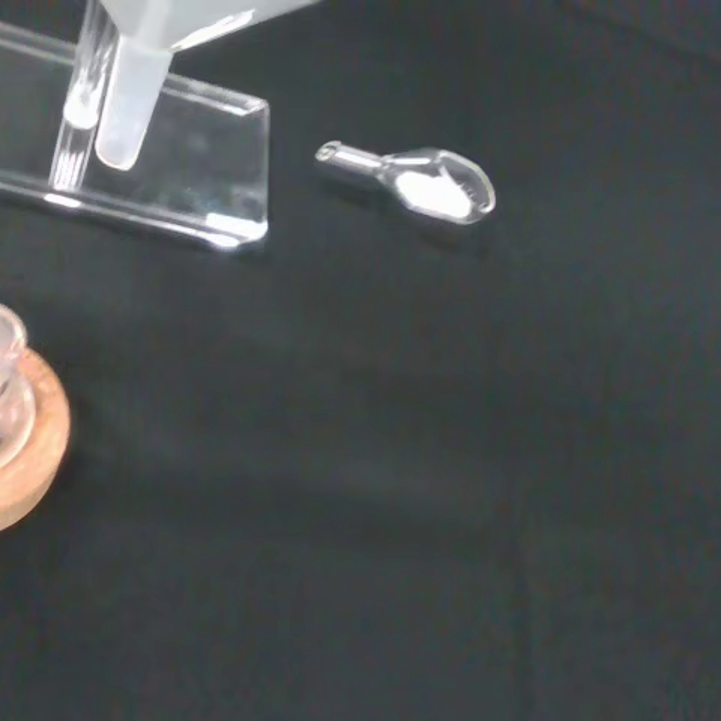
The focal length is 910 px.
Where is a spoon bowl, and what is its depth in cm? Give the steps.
Pixel: (428, 181)
Endpoints: (318, 151), (495, 200)
Size in pixels = √((495 - 318)² + (200 - 151)²) = 184 px
Real size ≈ 10.8 cm
Distance from the camera = focal length × real size / size in pixels = 910 × 10.8 / 184 = 53.4 cm
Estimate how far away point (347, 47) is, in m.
0.569
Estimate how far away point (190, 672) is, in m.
0.360
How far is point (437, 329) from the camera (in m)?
0.487
